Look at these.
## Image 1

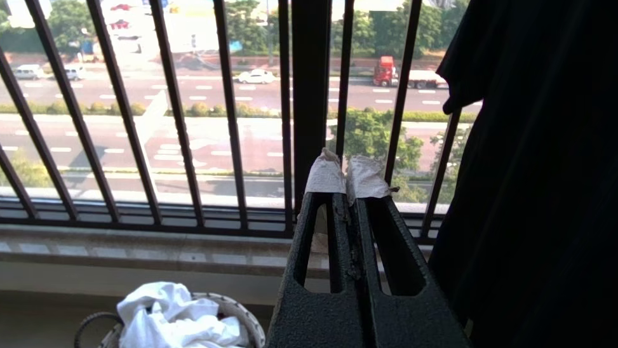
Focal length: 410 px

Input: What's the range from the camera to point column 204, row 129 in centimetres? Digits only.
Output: 105.6
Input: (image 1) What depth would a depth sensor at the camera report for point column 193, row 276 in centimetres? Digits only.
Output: 125.4
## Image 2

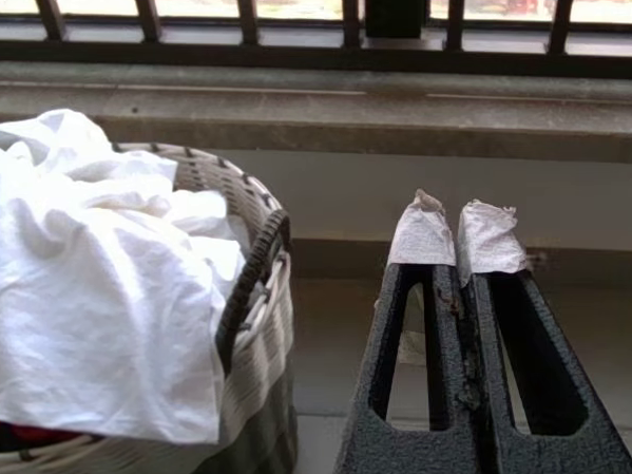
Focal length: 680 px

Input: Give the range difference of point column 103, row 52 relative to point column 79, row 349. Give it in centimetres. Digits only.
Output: 44.2
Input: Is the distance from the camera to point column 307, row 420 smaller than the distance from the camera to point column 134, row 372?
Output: No.
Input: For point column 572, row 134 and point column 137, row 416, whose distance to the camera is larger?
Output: point column 572, row 134
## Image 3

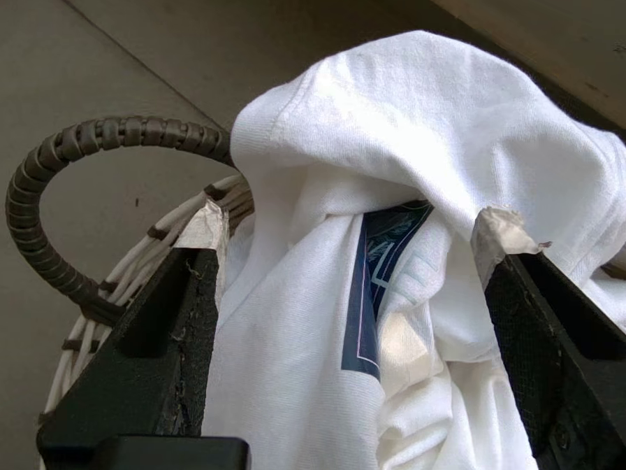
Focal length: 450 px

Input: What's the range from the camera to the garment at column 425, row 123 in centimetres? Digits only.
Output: 16.2
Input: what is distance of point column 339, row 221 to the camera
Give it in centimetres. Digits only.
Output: 16.8
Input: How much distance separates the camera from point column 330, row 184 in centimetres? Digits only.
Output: 17.1
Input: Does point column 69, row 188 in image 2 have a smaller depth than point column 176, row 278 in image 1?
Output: Yes.
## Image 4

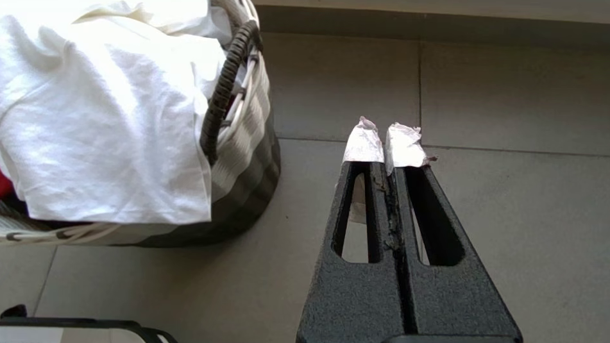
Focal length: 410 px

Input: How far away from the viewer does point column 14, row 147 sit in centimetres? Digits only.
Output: 35.8
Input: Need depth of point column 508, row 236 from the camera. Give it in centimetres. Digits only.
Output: 68.6
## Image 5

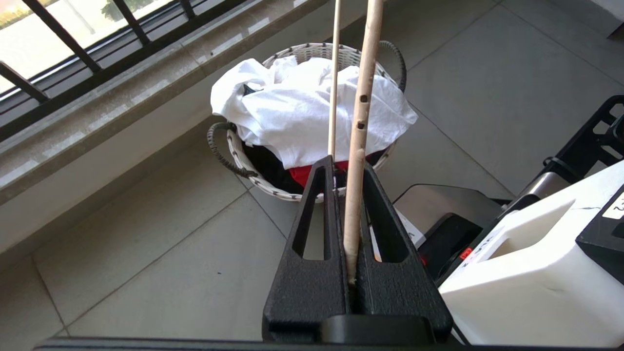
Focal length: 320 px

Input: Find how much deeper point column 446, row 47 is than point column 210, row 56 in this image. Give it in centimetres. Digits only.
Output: 34.9
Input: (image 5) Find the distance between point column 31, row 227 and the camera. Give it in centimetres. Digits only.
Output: 86.2
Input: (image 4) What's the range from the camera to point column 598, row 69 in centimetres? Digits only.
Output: 77.2
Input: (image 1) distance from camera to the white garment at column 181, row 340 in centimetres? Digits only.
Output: 86.4
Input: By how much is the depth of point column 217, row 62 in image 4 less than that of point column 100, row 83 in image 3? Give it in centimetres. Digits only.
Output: 21.7
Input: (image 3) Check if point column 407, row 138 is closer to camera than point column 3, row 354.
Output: Yes.
